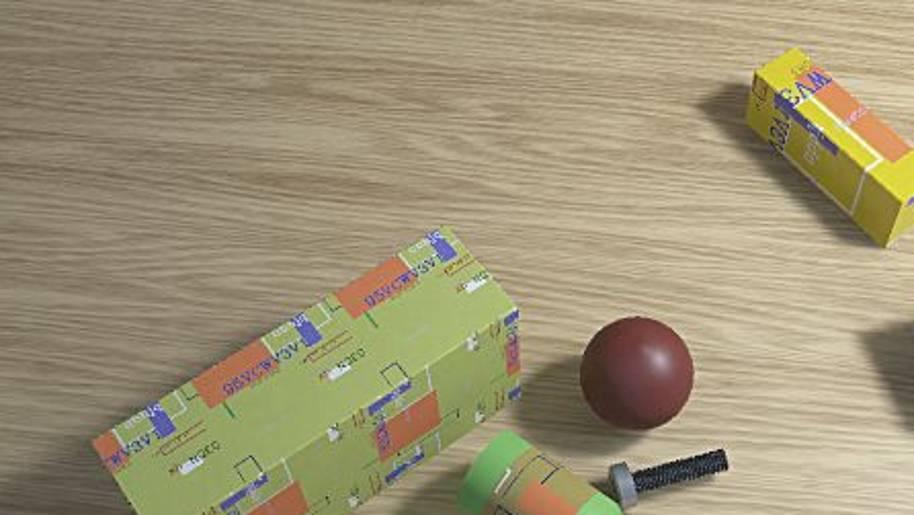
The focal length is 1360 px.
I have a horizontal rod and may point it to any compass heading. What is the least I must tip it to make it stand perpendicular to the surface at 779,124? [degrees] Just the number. 0
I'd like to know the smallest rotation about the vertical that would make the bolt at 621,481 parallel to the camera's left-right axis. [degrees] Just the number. 13
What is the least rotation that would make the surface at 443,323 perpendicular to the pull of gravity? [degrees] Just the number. 0
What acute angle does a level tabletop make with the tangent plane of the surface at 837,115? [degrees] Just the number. 0
